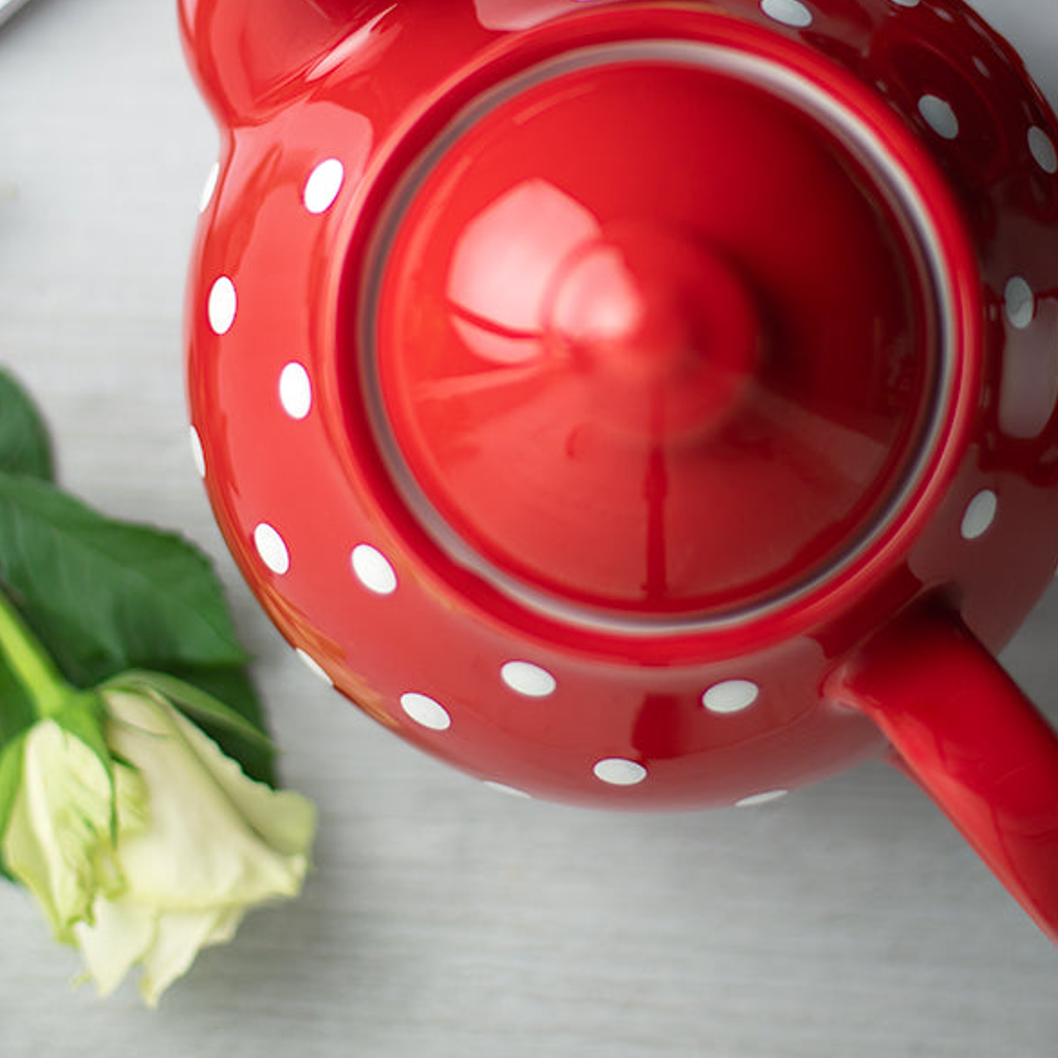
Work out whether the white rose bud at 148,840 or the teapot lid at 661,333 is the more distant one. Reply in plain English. Of the pair the white rose bud at 148,840 and the teapot lid at 661,333, the one farther out is the white rose bud.
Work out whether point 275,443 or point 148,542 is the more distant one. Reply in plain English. Of the pair point 275,443 and point 148,542, the one farther out is point 148,542.
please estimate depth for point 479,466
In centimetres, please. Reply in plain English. From where the picture was taken, point 479,466 is about 26.9cm away.
